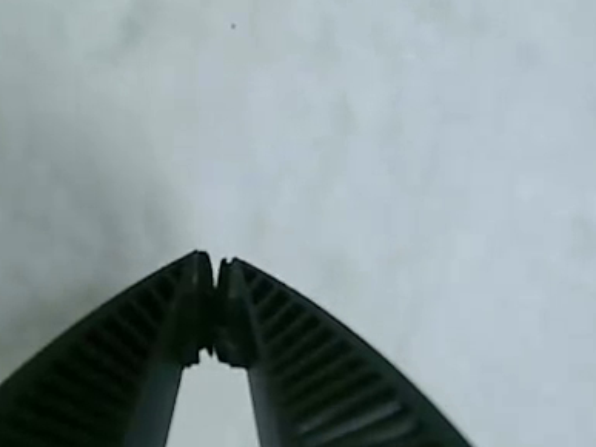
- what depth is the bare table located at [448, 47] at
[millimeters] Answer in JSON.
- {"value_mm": 169}
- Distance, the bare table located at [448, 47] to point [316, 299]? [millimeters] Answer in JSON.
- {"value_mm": 69}
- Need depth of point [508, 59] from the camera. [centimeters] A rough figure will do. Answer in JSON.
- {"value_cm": 18}
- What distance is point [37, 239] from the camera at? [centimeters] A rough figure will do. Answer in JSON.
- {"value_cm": 13}
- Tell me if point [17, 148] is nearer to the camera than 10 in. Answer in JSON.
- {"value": true}
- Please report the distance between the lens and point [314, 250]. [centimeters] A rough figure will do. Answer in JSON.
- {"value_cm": 16}
